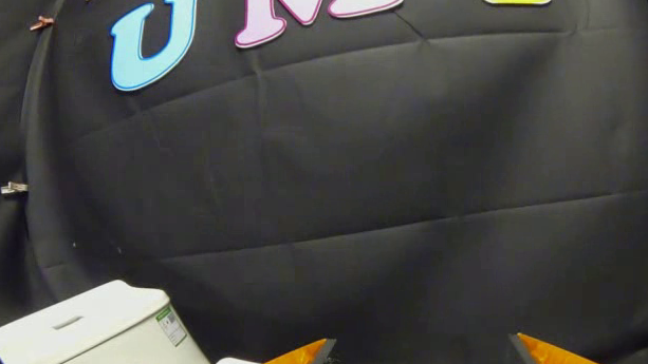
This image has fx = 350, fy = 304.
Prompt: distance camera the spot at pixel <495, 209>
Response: approximately 55.6 centimetres

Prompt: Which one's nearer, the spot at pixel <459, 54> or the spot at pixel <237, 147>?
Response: the spot at pixel <459, 54>

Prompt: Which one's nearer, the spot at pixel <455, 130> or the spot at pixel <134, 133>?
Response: the spot at pixel <455, 130>

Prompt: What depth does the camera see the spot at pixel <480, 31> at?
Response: approximately 54.6 centimetres

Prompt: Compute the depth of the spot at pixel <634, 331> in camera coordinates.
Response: approximately 48.0 centimetres

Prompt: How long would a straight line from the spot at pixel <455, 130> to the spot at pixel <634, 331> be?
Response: approximately 69.4 centimetres

